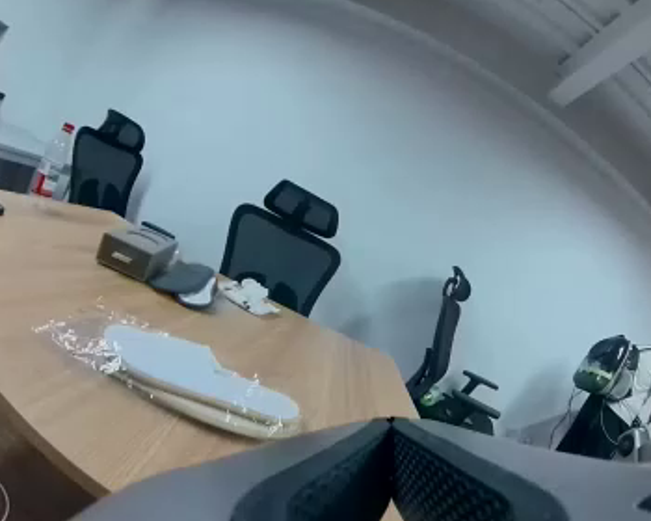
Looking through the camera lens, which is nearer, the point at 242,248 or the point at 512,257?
the point at 242,248

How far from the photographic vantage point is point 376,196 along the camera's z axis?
1.725 metres

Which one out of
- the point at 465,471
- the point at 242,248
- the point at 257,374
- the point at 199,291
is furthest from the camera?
the point at 242,248

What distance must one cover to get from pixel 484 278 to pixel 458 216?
0.451 m

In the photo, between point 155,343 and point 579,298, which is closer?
point 155,343

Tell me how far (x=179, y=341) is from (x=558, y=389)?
2548mm

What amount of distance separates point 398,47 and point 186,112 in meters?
1.534

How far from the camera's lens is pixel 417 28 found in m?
1.609

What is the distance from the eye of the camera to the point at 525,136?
5.360ft

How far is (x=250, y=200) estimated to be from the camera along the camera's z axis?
1793mm

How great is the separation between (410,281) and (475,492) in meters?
1.725

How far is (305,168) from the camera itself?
1765mm

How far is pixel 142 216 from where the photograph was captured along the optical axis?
184.6 cm

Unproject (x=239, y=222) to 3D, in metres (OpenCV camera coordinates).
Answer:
(-0.376, -0.166, 1.232)

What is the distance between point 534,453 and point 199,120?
7.366ft

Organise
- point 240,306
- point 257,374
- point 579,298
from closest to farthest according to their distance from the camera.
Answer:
1. point 257,374
2. point 240,306
3. point 579,298

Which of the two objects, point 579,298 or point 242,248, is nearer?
point 242,248

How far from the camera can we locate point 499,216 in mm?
1656

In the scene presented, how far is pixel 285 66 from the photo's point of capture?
1.786m

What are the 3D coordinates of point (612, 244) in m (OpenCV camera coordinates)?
(2.284, -0.184, 1.557)

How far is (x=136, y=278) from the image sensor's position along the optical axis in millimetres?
574

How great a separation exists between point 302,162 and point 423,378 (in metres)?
1.487

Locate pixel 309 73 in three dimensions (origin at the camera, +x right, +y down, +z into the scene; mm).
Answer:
(-147, -1267, 1770)
